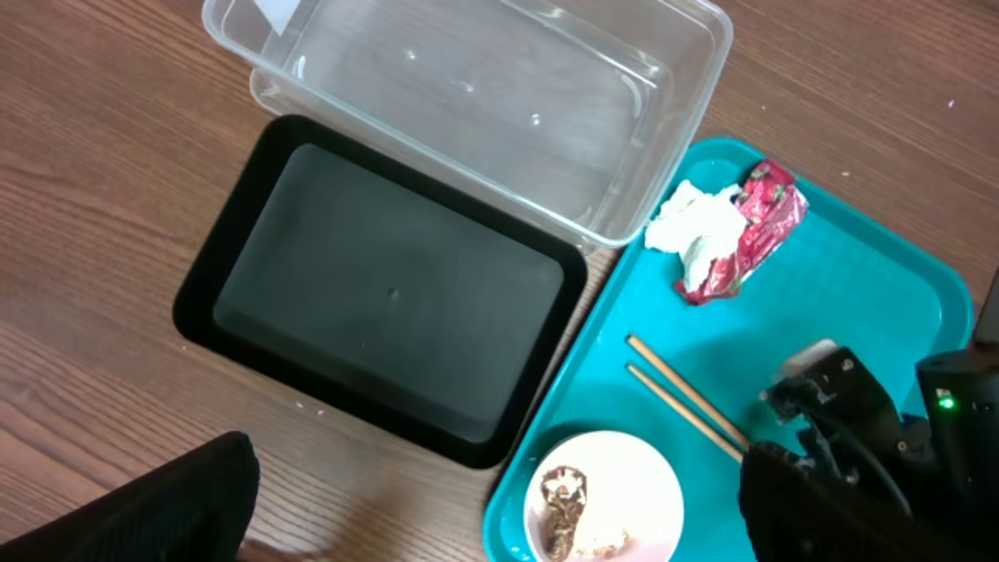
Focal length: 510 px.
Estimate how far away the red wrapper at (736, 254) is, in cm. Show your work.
Actual size ~ 12.8 cm
Edge pixels: (705, 301), (791, 175)
Size in the image = sqrt((791 - 705)**2 + (301 - 175)**2) = 153 px
Depth = focal length * actual size / size in the image = 510 * 12.8 / 153 = 42.7 cm
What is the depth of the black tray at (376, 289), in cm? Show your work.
Actual size ~ 28.0 cm
Edge pixels: (220, 216), (545, 365)
Size in the image = sqrt((545 - 220)**2 + (365 - 216)**2) = 358 px
Depth = focal length * actual size / size in the image = 510 * 28.0 / 358 = 39.9 cm
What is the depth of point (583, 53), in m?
0.438
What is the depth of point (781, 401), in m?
0.327
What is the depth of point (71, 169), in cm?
40.0
